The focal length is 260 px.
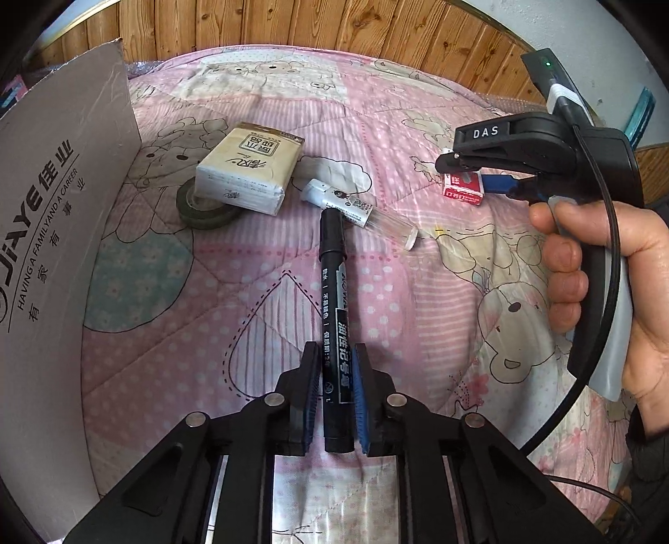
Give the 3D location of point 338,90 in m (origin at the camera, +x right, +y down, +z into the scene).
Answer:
(0.005, -0.258, 0.273)

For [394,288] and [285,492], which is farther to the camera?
[394,288]

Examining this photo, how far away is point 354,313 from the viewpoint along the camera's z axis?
0.453 ft

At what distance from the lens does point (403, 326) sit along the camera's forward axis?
0.14 metres

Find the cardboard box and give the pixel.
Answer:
[54,234]

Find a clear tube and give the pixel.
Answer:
(359,207)

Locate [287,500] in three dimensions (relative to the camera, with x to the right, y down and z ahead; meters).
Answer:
(-0.022, 0.102, 0.088)

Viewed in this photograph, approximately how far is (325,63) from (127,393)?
1.688 feet

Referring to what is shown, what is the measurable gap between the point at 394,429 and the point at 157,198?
199 mm

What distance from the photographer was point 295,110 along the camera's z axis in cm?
22.6

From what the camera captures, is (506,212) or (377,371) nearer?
(377,371)

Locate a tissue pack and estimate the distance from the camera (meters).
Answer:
[246,167], 0.130 meters

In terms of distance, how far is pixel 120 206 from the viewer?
139 millimetres

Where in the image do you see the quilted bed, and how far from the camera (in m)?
(259, 293), 0.134 m

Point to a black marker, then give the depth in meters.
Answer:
(333, 301), 0.129 meters

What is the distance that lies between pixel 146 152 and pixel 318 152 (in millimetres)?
165

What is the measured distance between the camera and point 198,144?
181 millimetres

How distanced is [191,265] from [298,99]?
23.4 cm

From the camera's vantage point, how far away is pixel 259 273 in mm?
139

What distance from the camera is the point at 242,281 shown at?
13.5 cm

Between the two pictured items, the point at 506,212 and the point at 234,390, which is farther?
the point at 506,212

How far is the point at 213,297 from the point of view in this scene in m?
0.13
